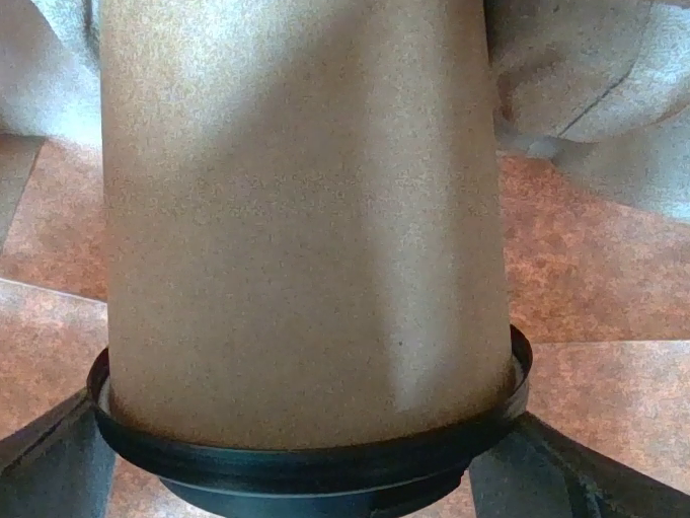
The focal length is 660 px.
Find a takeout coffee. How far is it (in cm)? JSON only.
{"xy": [303, 209], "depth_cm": 9.7}
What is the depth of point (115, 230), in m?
0.109
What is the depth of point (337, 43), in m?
0.094
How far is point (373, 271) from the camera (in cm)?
10.0
